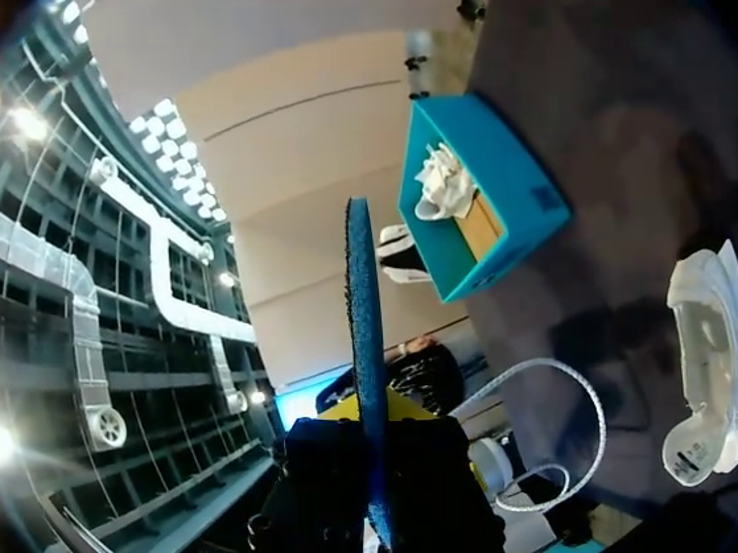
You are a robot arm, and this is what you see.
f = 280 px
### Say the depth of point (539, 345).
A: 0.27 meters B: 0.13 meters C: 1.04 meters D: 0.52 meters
D

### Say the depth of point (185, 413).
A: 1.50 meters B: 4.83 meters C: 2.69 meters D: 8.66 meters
B

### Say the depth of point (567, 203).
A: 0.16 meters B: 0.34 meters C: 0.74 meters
B

